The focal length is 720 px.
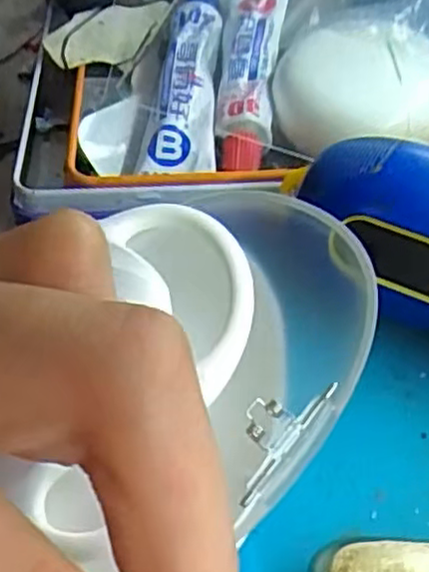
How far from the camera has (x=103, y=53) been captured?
214 millimetres

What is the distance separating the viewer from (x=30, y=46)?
24.5cm

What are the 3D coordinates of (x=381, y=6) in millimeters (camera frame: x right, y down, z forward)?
(47, -78, 205)

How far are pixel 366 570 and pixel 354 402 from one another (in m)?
0.041

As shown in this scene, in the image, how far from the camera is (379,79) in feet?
0.628

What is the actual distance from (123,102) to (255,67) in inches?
1.52

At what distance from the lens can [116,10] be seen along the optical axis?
22.8 centimetres

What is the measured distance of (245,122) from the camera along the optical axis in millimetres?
191

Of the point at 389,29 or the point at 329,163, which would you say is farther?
the point at 389,29

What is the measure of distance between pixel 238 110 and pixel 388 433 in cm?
9.5

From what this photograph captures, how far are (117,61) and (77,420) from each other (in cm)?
15.1

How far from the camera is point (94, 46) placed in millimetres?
213

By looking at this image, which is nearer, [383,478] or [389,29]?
[383,478]

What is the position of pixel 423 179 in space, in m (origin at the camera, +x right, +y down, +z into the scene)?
(0.039, -0.020, 0.137)

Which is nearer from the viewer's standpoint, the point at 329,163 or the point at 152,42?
the point at 329,163

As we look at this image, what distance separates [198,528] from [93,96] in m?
0.146

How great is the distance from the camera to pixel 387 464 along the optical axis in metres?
0.143

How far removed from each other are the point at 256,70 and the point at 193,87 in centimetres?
2.0

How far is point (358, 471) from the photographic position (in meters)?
0.142

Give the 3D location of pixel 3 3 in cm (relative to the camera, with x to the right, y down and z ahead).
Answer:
(-8.0, -10.6, 27.4)

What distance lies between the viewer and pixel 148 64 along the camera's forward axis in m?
0.210
